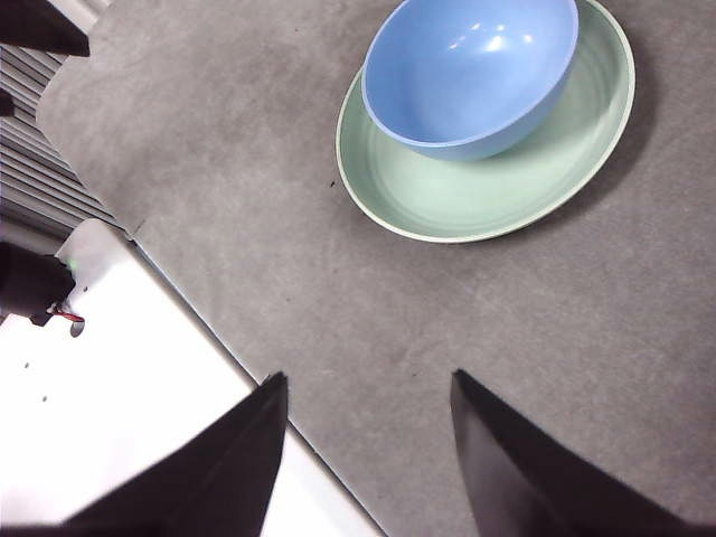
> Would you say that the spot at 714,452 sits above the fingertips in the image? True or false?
False.
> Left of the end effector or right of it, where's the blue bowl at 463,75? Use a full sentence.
To grasp the blue bowl at 463,75, the jaws have to slide right.
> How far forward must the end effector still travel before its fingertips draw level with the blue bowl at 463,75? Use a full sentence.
Only counting the approach direction, the blue bowl at 463,75 is forward of the fingertip plane by 11.5 inches.
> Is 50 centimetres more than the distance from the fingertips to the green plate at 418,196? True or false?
True
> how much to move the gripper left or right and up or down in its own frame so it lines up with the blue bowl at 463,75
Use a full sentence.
The in-plane displacement from the gripper axis to the blue bowl at 463,75 amounts to 2.8 inches right and 2.7 inches up.
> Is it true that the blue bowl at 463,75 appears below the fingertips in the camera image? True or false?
False.
